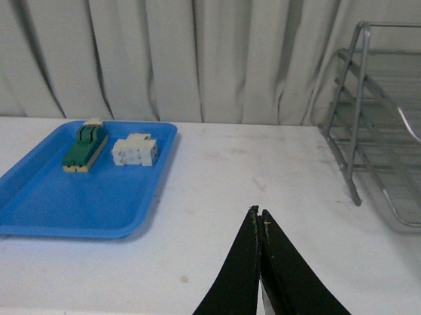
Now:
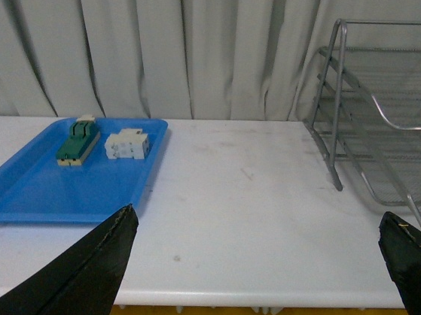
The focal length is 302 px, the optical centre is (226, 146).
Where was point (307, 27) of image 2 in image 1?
[326, 28]
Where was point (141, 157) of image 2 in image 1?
[149, 164]
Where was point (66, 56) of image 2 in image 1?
[73, 57]
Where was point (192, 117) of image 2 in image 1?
[202, 121]
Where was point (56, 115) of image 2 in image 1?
[64, 116]
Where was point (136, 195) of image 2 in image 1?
[143, 206]
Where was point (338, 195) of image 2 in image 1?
[356, 211]
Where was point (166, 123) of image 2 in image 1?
[175, 128]
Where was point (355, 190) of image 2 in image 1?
[374, 205]
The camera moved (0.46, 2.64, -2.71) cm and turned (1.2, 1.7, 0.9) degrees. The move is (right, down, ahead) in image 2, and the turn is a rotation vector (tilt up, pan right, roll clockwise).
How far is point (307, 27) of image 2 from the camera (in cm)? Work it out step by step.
Same point in image 1: (326, 28)
Lens distortion: small
With the camera's turn undone = (326, 28) rotated by (-1.2, -1.7, -0.9) degrees = (314, 35)
Disparity in y = 35 − 27 = 8 px, too small to triangulate
Depth ≈ 61.9 cm
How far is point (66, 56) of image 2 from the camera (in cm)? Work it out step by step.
Same point in image 1: (73, 57)
Lens distortion: small
With the camera's turn undone = (73, 57) rotated by (-1.2, -1.7, -0.9) degrees = (61, 65)
Disparity in y = 65 − 56 = 9 px, too small to triangulate
Depth ≈ 65.2 cm
